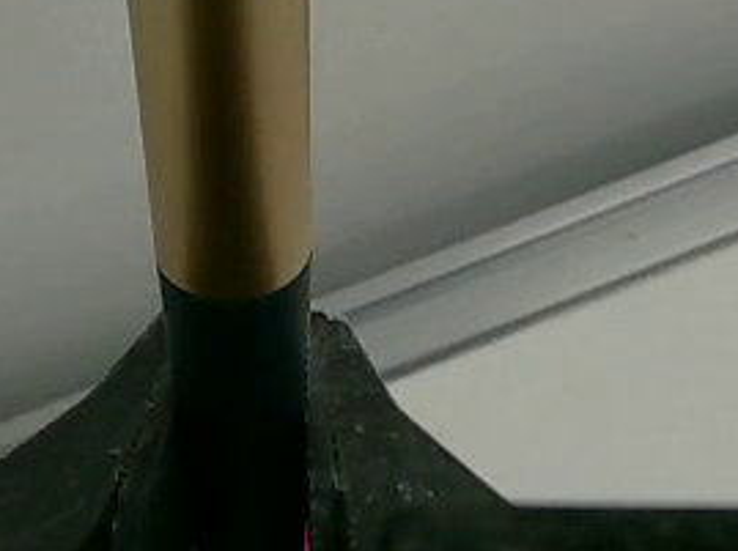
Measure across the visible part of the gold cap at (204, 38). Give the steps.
Real size ≈ 1.4 cm
Edge pixels: (132, 39), (308, 37)
Size in pixels = √((308 - 132)² + (39 - 37)²) = 176 px
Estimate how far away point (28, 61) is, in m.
0.322
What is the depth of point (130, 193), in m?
0.373
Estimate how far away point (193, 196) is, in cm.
9.0
